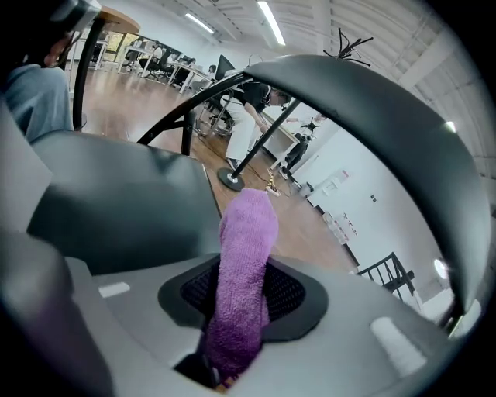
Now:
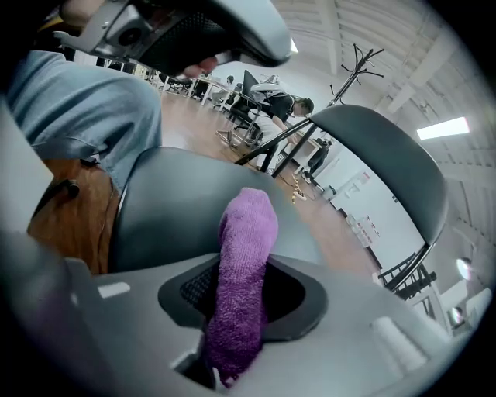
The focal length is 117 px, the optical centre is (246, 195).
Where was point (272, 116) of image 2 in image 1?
[244, 103]
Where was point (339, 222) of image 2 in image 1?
[316, 220]
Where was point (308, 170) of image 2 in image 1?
[285, 165]
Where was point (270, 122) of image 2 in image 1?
[241, 110]
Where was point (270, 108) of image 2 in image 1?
[243, 95]
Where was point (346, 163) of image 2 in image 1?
[325, 160]
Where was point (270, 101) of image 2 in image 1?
[244, 88]
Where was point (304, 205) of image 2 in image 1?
[278, 201]
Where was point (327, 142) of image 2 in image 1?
[306, 137]
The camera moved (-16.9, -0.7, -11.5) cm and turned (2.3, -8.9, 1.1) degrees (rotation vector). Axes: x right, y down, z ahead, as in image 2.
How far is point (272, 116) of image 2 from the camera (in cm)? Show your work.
Match in image 1: (244, 103)
Lens distortion: too large to triangulate
Depth by eye: about 119.6 cm
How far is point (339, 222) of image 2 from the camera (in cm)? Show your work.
Match in image 1: (316, 220)
Lens distortion: too large to triangulate
Depth by eye: about 188.4 cm
